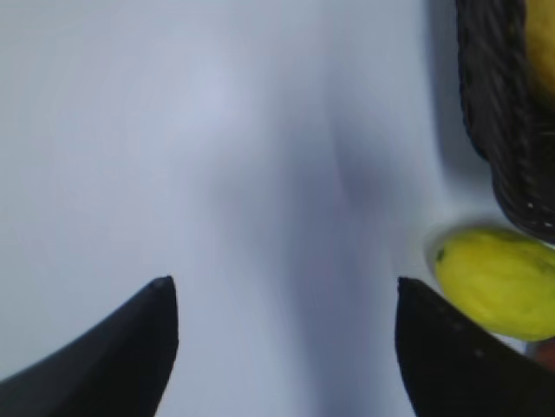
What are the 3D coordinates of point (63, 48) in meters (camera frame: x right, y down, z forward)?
(-0.130, -0.088, 0.261)

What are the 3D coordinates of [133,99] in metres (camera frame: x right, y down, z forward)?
(-0.090, -0.060, 0.269)

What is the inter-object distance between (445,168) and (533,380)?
236mm

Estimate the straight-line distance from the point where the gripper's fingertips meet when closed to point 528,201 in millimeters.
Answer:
137

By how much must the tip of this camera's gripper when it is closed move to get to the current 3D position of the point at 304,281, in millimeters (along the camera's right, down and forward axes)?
(17, 30, 179)

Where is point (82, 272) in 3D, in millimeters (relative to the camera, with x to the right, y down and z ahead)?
(-131, 52, 288)

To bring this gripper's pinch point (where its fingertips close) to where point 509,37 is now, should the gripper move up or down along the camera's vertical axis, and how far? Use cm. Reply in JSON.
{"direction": "up", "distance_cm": 10.2}

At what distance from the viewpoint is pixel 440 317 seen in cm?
9.4

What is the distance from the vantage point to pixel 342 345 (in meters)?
0.310

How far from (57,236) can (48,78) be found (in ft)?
0.329

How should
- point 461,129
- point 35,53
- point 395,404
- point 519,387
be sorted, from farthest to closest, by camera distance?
point 395,404, point 461,129, point 35,53, point 519,387

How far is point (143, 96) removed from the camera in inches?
10.61

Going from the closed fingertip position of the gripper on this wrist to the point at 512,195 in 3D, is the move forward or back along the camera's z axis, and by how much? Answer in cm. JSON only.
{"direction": "forward", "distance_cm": 7.8}

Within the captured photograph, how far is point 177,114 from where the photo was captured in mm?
273

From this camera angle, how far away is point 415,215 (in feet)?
0.970

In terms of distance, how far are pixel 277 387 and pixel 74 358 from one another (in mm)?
261

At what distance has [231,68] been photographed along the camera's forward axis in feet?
0.885

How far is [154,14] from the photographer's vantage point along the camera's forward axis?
10.27 inches

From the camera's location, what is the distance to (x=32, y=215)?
0.914ft

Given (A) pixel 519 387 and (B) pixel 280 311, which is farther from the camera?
(B) pixel 280 311

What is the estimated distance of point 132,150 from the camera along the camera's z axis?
0.275 metres

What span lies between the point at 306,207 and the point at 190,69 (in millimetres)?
117

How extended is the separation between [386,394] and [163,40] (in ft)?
0.951

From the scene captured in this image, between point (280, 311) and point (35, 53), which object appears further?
point (280, 311)

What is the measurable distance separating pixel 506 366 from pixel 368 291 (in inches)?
9.15

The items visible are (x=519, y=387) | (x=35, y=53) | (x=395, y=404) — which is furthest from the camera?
(x=395, y=404)
